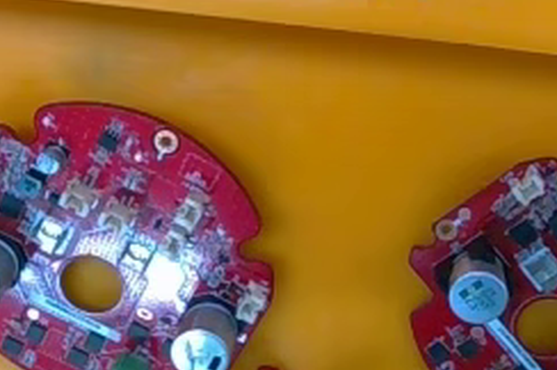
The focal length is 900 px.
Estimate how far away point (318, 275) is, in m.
0.258
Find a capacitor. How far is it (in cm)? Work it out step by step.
Location: (204, 343)
Edges: (176, 330), (233, 353)
Apparent size = √((233 − 176)² + (353 − 330)²) = 61 px
Actual size ≈ 1.6 cm
Distance from the camera = focal length × actual size ÷ apparent size = 900 × 1.6 ÷ 61 = 23.6 cm
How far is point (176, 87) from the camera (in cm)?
24.3
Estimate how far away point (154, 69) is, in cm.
24.2
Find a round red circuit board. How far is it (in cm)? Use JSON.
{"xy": [170, 222], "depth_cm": 24.1}
